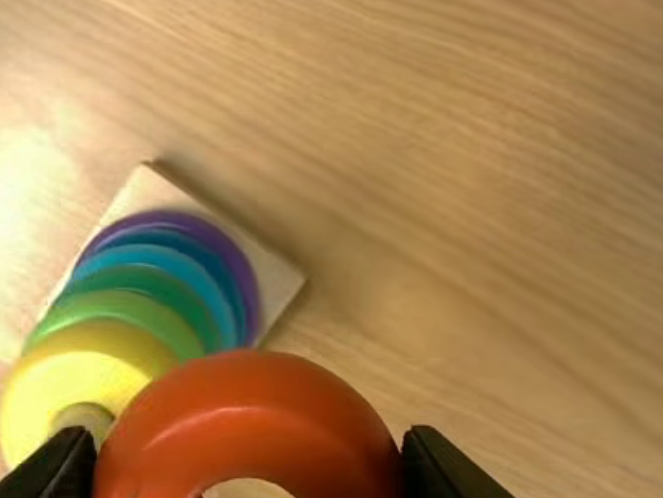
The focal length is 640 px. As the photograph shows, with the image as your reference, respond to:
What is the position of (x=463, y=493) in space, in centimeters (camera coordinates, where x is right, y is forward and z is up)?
(1.4, 7.3, -2.7)

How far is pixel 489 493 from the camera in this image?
0.073 metres

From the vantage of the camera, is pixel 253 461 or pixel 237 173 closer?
pixel 253 461

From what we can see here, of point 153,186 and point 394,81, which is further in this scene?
point 394,81

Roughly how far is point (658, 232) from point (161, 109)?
8.75 inches

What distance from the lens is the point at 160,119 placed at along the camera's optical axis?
10.54 inches

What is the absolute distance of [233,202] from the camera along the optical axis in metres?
0.277

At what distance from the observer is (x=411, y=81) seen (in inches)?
10.80

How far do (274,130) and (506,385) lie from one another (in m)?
0.155

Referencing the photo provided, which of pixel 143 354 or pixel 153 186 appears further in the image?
pixel 153 186

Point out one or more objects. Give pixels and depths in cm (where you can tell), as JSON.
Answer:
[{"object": "orange ring", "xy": [138, 492]}, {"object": "peg", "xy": [84, 413], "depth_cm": 14.1}, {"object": "yellow ring", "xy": [74, 377]}, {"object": "purple ring", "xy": [245, 278]}]

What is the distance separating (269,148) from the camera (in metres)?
0.274

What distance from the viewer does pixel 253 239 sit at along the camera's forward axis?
267 millimetres

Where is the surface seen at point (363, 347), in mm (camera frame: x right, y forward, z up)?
(14, 294, -44)

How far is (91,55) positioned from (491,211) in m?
0.186

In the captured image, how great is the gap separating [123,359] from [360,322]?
0.522 feet

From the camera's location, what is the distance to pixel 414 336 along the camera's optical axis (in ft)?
0.967

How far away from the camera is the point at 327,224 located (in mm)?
282
